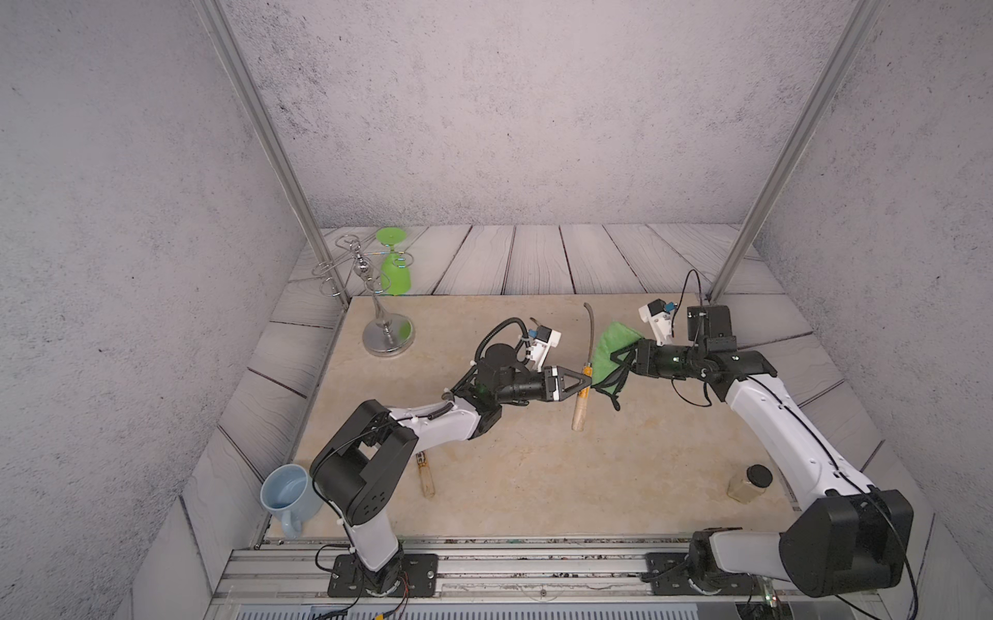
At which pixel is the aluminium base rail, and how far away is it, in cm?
(584, 569), 75.9 cm
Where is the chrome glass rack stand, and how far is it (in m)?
(391, 336), 1.135 m
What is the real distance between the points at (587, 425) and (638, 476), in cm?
15.7
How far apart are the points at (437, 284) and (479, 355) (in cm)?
62.6
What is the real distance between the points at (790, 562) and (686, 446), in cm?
47.0
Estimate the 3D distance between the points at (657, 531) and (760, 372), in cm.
43.5
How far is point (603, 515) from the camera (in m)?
0.82
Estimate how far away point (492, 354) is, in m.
0.69
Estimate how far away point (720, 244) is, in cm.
113.4
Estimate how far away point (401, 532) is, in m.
0.80
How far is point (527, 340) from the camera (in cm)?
76.3
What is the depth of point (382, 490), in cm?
48.3
